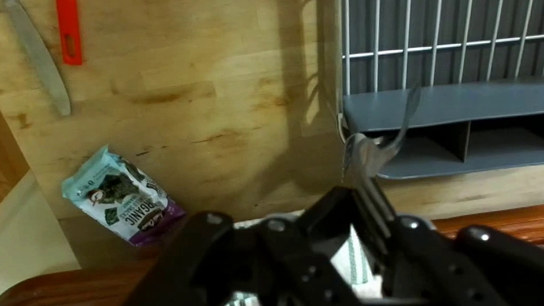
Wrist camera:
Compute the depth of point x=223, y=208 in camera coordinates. 59 centimeters
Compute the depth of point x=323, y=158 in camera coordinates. 56 centimeters
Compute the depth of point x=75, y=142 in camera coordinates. 53 centimeters
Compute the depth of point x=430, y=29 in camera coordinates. 44 centimeters
